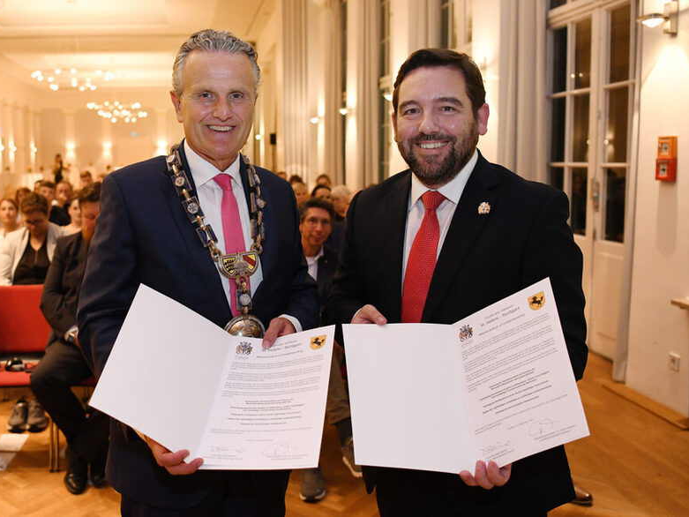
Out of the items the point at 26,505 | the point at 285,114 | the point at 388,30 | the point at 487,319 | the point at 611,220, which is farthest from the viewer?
the point at 285,114

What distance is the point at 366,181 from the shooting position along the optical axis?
10.6 metres

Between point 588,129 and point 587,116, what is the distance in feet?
0.46

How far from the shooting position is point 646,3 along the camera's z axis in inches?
185

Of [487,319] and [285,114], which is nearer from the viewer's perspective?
[487,319]

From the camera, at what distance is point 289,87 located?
1564 centimetres

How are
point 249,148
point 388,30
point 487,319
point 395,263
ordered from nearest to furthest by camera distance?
point 487,319 < point 395,263 < point 388,30 < point 249,148

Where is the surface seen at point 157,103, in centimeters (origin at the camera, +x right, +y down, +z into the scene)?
(-857, -710, 3121)

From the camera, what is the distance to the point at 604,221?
5918mm

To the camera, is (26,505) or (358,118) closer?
(26,505)

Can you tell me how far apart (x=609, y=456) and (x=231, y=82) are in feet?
10.9

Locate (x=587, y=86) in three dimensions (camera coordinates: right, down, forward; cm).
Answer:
(214, -151, 604)

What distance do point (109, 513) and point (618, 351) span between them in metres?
3.81

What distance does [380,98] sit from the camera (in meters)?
10.7

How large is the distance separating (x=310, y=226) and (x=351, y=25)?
7810 millimetres

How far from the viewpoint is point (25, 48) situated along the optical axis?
745 inches

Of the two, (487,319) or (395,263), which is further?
(395,263)

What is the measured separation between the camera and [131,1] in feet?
53.2

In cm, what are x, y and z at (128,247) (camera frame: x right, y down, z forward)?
(-53, -3, 168)

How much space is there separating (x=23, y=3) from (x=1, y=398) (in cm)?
1330

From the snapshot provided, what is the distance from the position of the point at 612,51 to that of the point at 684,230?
1.93m

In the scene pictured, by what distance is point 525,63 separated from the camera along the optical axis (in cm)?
614

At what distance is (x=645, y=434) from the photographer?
4315 mm
